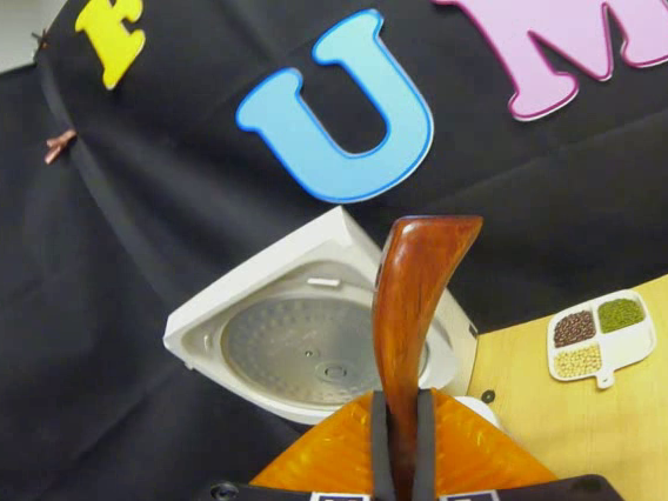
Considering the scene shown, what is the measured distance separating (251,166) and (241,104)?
137 mm

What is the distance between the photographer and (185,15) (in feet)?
1.91

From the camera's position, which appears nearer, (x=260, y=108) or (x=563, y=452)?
(x=563, y=452)

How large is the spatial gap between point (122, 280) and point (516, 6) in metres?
1.14

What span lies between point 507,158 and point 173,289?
814 millimetres

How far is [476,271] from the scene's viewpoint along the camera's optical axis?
67.0 centimetres

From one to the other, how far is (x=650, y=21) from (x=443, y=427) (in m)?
0.66

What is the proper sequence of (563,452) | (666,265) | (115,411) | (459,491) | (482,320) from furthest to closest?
(115,411), (482,320), (666,265), (563,452), (459,491)

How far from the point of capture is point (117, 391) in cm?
83.7

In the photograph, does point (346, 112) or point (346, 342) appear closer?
point (346, 342)

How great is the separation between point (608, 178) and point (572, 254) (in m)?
0.17

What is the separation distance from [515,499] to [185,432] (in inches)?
44.08

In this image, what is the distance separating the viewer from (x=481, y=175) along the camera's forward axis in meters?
0.57

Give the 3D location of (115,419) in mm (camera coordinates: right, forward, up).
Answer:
(-624, 800, -525)

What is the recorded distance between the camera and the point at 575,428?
0.34 metres

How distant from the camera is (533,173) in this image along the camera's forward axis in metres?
0.53

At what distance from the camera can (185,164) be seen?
732 mm

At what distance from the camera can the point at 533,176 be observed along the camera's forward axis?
0.54m

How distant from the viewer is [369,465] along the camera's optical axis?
0.09 metres

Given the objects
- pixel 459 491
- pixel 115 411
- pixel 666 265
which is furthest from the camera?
pixel 115 411

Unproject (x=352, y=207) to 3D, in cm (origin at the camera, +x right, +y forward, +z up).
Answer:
(3.2, 67.4, 8.7)

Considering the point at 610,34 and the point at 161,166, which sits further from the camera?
the point at 161,166

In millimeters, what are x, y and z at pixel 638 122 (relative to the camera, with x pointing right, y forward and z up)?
(458, 406, 220)
